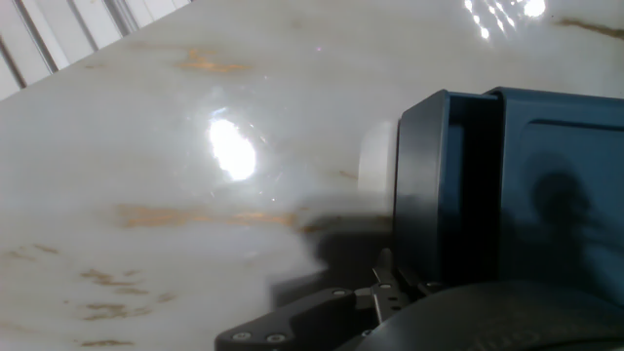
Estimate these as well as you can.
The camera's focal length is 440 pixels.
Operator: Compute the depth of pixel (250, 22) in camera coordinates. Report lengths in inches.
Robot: Approximately 10.6 in.
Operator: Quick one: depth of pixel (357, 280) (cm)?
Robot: Pixel (357, 280) sits about 27.3 cm away.
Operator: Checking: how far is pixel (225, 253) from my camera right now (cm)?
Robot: Roughly 26.4 cm.
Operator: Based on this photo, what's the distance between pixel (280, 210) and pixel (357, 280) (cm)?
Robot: I get 6.5 cm.
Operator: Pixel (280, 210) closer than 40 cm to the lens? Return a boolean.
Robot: true
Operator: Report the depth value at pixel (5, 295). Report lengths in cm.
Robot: About 24.9 cm from the camera.
